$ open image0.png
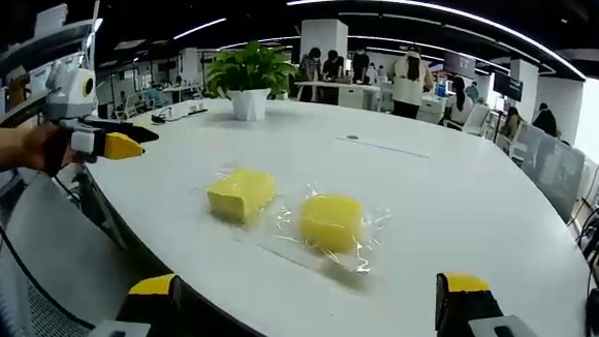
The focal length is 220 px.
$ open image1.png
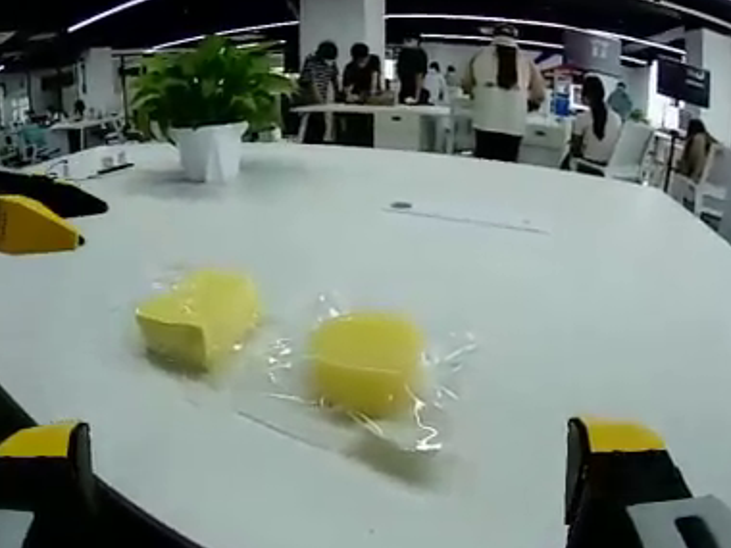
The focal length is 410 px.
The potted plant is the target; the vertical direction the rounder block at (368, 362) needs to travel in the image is up.
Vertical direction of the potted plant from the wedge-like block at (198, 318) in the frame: up
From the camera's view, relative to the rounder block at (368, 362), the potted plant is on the left.
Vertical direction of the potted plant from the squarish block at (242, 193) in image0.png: up
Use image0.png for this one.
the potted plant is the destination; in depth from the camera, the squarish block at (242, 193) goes farther
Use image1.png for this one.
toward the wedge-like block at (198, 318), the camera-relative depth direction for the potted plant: closer
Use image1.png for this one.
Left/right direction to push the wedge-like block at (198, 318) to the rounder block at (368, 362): right.
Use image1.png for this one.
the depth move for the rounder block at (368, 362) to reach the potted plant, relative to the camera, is farther
